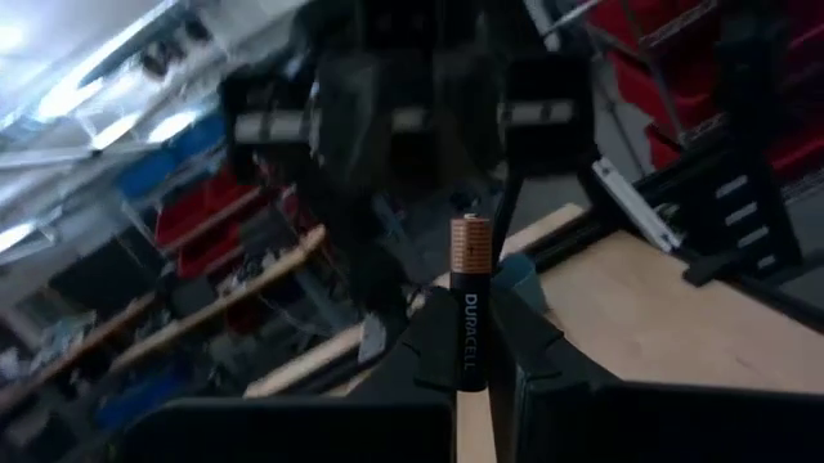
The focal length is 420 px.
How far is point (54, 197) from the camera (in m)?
3.552
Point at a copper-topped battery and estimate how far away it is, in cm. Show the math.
Position in the image: (470, 226)
Opposite edges: (471, 215), (471, 273)
Size in pixels = 273 − 215 = 58 px
Real size ≈ 1.4 cm
Distance = focal length × real size / size in pixels = 420 × 1.4 / 58 = 10.1 cm
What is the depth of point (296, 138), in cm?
21.3
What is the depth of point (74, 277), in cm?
370.7
